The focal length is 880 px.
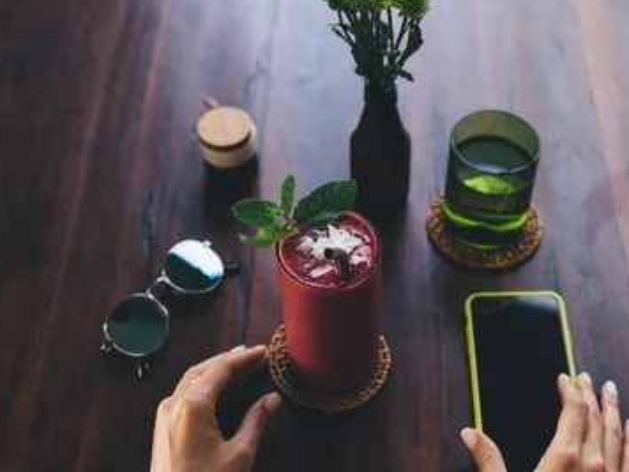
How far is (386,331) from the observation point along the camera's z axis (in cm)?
107

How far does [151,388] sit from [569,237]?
562 millimetres

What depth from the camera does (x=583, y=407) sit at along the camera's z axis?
0.96 metres

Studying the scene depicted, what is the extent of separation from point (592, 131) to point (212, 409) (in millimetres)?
674

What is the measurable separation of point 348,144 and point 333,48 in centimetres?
22

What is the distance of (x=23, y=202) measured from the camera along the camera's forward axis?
1.22 m

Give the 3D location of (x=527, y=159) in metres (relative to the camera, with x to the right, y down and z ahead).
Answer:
(0.27, -0.10, 1.09)

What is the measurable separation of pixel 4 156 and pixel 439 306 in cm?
65

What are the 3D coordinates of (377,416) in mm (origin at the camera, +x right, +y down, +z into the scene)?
(72, 207, 1008)

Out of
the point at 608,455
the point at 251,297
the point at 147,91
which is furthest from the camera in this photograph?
the point at 147,91

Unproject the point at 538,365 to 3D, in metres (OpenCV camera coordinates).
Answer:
(0.26, 0.15, 1.03)

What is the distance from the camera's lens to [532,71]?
4.31 ft

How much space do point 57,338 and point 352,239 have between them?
42 centimetres

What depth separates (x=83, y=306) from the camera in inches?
43.8

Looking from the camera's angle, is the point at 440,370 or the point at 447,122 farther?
the point at 447,122

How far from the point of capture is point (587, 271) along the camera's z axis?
1.11 metres

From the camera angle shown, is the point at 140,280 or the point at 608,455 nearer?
the point at 608,455

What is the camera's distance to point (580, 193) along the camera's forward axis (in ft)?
3.86

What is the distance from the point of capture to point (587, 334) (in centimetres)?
105

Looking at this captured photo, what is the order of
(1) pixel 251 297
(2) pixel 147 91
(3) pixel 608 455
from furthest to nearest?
(2) pixel 147 91 > (1) pixel 251 297 > (3) pixel 608 455

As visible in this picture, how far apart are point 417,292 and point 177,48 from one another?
57 cm

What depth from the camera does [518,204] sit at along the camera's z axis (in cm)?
107

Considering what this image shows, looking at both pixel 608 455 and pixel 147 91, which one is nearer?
pixel 608 455
